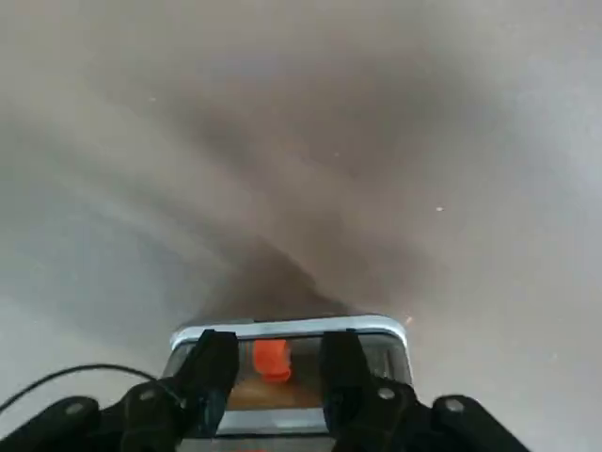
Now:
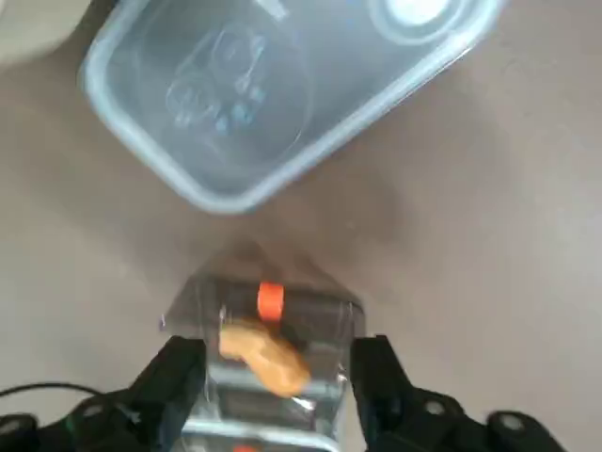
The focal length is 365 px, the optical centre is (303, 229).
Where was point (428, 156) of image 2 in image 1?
out of view
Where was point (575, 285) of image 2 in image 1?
out of view
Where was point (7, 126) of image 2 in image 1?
out of view
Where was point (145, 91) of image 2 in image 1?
out of view
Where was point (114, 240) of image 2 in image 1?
out of view
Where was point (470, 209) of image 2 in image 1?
out of view
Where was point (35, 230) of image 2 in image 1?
out of view
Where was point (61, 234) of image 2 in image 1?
out of view
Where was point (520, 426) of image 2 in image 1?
on the gripper
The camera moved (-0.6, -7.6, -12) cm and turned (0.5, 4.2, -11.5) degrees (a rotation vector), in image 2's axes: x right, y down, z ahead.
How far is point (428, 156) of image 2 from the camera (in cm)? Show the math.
Same point in image 1: out of view, so can't triangulate
Depth ≈ 19.0 cm
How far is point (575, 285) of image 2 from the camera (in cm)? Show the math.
Same point in image 1: out of view, so can't triangulate
Depth ≈ 22.4 cm
